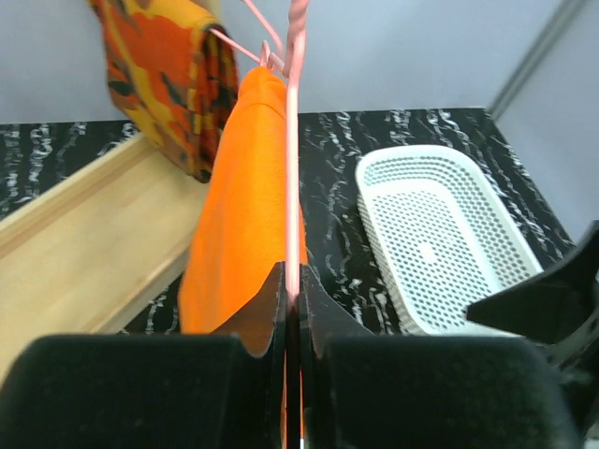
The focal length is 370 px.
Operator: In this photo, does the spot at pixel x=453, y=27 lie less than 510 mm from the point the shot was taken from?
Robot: No
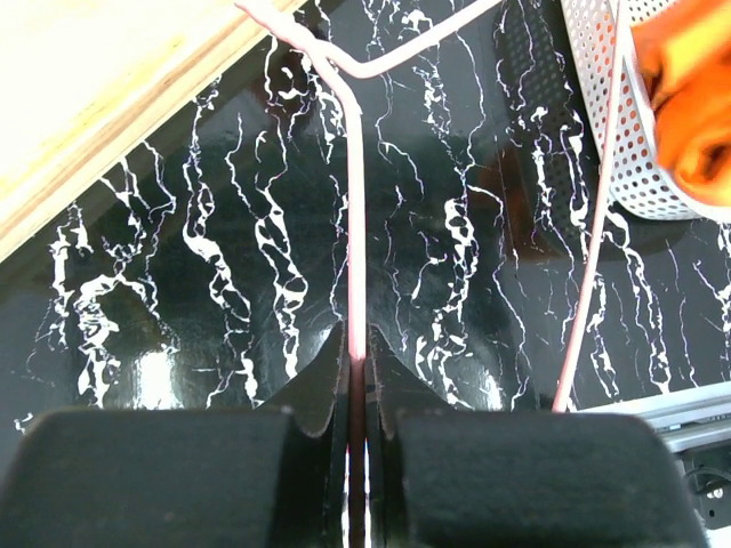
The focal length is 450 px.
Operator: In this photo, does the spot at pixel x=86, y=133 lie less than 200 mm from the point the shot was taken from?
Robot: No
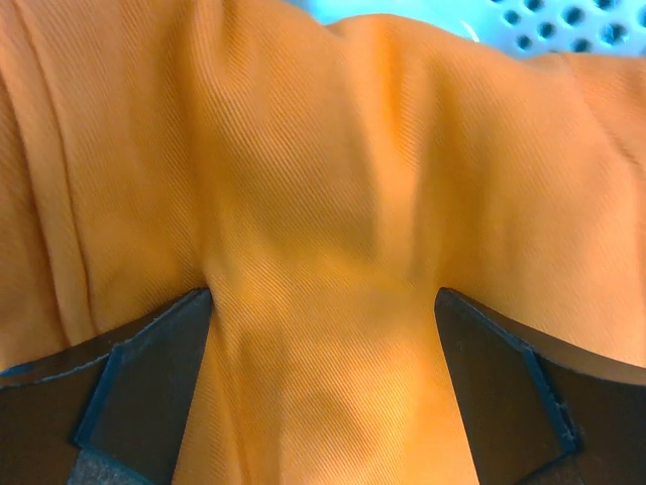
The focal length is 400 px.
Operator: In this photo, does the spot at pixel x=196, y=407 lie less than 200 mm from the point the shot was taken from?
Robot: Yes
